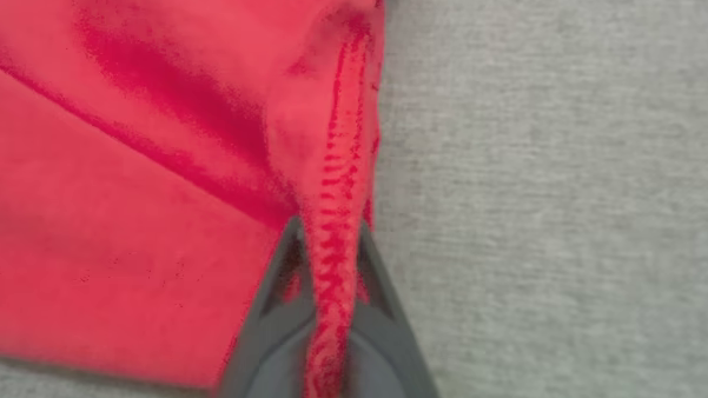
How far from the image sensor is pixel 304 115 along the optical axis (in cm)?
11.4

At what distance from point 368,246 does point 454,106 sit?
0.053 meters

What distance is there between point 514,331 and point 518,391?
0.011 m

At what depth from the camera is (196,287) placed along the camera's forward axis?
0.362ft

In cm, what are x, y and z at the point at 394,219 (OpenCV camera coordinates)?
(0.8, 0.4, 12.0)

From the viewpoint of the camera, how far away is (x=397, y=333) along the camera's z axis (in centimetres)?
7.8

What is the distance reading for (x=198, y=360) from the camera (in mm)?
104

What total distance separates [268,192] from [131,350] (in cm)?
4.0

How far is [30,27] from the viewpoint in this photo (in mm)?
147

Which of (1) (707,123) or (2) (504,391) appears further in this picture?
(1) (707,123)

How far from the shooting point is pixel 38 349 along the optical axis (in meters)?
0.110

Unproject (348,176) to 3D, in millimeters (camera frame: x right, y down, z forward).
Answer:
(-1, -4, 104)

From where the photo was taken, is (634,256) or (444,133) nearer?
(634,256)

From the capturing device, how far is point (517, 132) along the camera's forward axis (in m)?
0.127

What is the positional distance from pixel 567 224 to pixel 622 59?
0.157 feet

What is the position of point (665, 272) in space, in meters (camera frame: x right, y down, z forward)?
(0.057, 0.014, 0.107)

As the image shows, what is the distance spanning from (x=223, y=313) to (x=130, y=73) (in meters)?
0.067

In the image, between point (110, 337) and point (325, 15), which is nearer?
point (110, 337)

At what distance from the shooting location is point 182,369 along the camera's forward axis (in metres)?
0.104

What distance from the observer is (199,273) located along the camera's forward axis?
0.366 ft

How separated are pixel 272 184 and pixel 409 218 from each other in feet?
0.095
